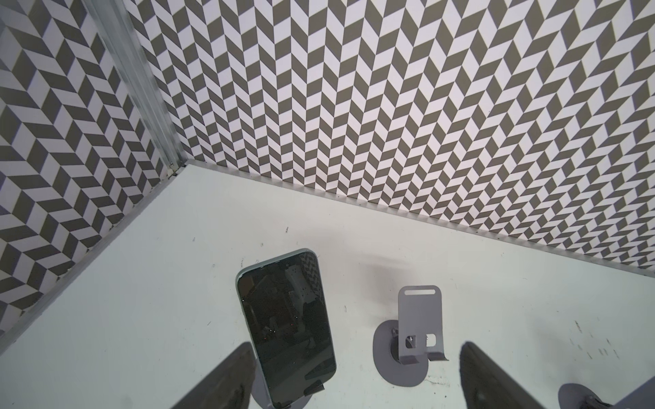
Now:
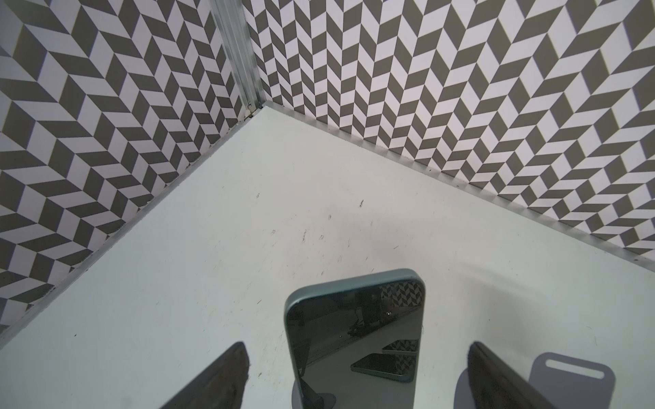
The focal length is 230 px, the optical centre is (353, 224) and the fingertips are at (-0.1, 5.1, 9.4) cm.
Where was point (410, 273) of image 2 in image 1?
[306, 250]
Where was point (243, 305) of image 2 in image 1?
[195, 330]
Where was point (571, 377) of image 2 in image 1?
[419, 297]
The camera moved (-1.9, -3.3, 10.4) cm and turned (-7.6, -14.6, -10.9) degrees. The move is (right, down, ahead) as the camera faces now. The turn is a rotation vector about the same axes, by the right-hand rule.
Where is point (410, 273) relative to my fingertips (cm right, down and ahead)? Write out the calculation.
Same point in image 1: (306, 250)
Lens distortion: small
With the camera's turn undone = (306, 250) rotated by (7.6, 14.6, 10.9) degrees = (364, 216)
Shift in y = 216 - 273 = -57 px
Pixels from centre = 216 - 224 = -8 px
Depth = (focal length * move down - pixels from centre * move ahead) / shift = (230 * (-3.3) - (-8) * 10.4) / (-57) = (-759 - (-83.2)) / (-57) = -675.8 / (-57) = 11.9 cm
Right of the camera = (x - centre x) * depth / focal length = (410 - 353) * 11.9 / 230 = 2.9 cm
Down from the camera = (y - centre y) * depth / focal length = (273 - 224) * 11.9 / 230 = 2.5 cm
From the fingertips = (right, down, depth) - fingertips = (2.9, 2.5, 11.9) - (-0.1, 5.1, 9.4) = (3.0, -2.6, 2.5) cm
Between the fingers? no
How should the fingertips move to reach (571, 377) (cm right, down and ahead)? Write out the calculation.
Same point in image 1: (419, 297)
Lens distortion: small
With the camera's turn undone = (419, 297) rotated by (7.6, 14.6, 10.9) degrees = (471, 288)
Shift in x = 471 - 571 = -100 px
Pixels from centre = 471 - 353 = 118 px
Depth = (focal length * move right - pixels from centre * move ahead) / shift = (230 * (-1.9) - 118 * 10.4) / (-100) = (-437 - 1227.2) / (-100) = -1664.2 / (-100) = 16.6 cm
Right of the camera ~ 15.8 cm
Down from the camera ~ 10.3 cm
From the fingertips = (right, down, depth) - fingertips = (15.8, 10.3, 16.6) - (-0.1, 5.1, 9.4) = (15.9, 5.2, 7.2) cm
Between the fingers? no
